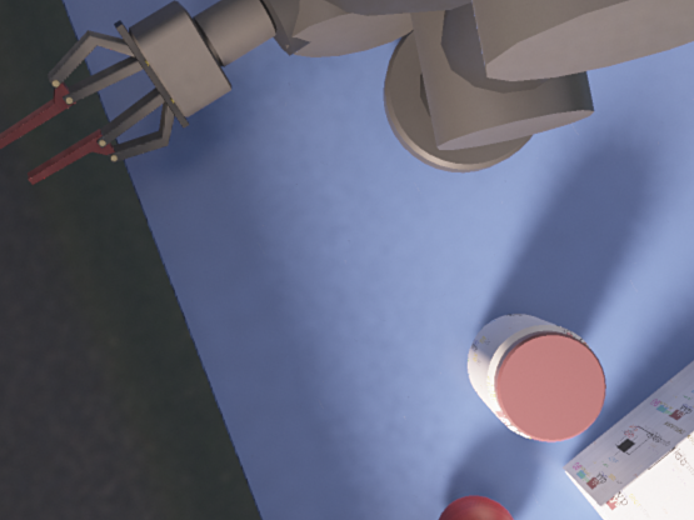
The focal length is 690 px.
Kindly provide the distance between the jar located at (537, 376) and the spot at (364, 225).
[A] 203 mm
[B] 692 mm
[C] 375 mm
A
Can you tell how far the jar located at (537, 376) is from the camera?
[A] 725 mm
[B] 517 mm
B
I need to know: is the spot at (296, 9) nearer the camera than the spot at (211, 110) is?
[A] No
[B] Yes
B
